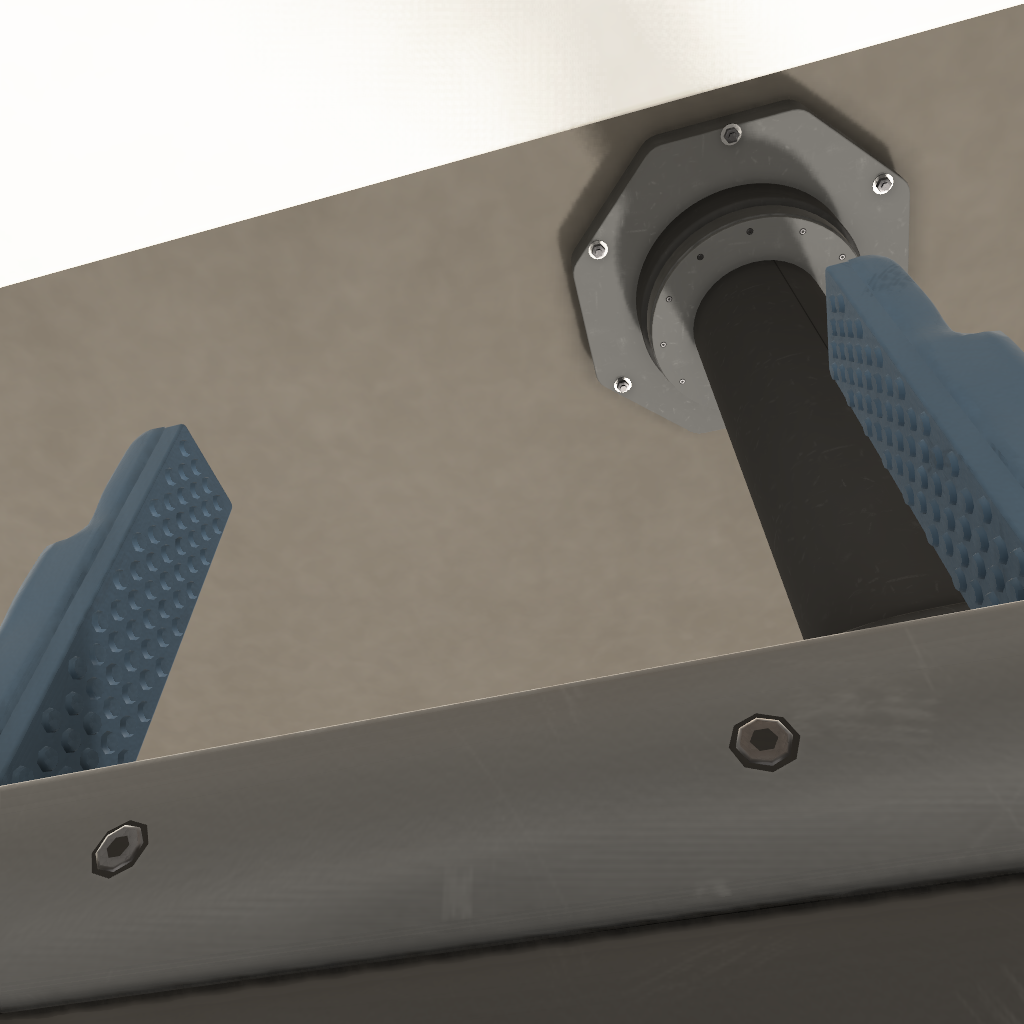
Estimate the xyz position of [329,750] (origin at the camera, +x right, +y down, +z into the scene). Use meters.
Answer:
(-0.015, 0.019, 0.071)

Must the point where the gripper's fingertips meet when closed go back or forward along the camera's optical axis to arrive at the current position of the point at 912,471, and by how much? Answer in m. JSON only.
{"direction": "back", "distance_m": 0.038}

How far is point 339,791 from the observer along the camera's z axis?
6.8cm

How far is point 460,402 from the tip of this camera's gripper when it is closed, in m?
1.241

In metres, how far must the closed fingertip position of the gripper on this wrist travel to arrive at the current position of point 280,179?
0.361

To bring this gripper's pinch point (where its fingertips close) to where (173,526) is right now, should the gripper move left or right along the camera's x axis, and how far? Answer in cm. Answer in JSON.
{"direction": "left", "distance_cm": 5.4}

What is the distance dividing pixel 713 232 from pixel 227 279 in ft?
2.220

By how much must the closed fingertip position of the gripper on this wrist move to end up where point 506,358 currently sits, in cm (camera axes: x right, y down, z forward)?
(-0.7, -21.4, 118.1)

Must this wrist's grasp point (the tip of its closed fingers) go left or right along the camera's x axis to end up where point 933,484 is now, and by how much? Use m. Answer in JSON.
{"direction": "right", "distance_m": 0.053}

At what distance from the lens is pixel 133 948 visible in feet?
0.204

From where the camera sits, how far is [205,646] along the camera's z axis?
5.665ft

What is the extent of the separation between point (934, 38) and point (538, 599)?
41.57 inches

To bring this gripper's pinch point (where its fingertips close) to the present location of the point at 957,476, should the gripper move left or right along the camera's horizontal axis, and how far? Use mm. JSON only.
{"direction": "right", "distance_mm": 53}

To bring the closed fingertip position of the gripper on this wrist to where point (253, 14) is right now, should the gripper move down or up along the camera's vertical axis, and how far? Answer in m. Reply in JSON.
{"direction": "up", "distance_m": 0.213}

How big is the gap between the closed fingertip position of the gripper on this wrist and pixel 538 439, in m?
1.280

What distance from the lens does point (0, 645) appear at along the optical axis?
117 mm

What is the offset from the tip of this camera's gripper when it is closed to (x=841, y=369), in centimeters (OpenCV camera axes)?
(5.4, -0.3, -1.3)

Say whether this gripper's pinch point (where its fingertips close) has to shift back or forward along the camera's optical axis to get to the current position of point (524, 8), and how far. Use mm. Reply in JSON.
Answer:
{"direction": "forward", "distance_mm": 257}

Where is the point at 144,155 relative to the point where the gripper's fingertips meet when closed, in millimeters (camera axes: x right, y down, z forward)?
(-187, -163, 296)

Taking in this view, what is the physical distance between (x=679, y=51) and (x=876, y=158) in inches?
33.04
